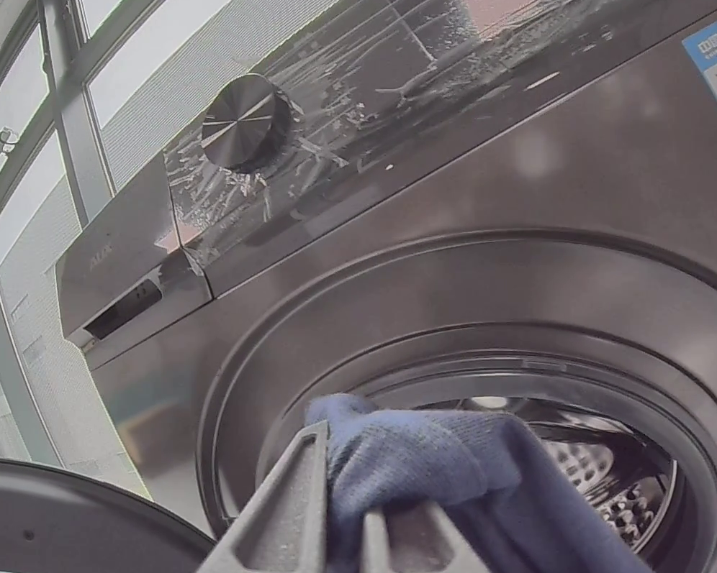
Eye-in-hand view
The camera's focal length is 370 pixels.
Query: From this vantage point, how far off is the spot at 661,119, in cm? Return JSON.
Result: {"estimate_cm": 13.7}
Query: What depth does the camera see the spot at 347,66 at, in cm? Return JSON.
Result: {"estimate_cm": 17.8}
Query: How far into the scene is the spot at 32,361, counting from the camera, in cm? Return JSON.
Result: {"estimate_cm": 177.6}
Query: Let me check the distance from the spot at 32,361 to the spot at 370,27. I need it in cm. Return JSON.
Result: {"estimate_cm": 260.1}
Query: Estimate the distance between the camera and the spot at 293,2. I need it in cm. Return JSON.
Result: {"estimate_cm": 94.1}
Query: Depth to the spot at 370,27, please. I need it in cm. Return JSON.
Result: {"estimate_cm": 17.2}
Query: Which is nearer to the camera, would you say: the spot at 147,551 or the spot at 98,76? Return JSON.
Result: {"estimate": "spot at 147,551"}
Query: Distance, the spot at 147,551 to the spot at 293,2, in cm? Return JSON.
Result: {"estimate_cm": 129.5}
